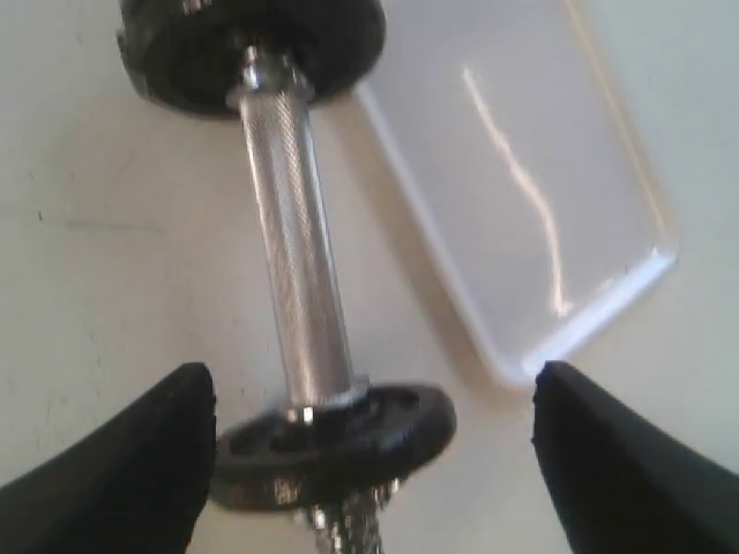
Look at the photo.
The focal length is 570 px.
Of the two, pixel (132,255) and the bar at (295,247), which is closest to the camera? The bar at (295,247)
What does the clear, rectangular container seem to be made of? It seems to be made of translucent plastic.
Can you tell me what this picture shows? A dumbbell with black weight plates lies on a pale surface beside a translucent rectangular container, with two dark gripper fingers at the lower edges of the view.
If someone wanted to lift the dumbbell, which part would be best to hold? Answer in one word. Handle
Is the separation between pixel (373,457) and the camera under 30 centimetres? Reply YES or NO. YES
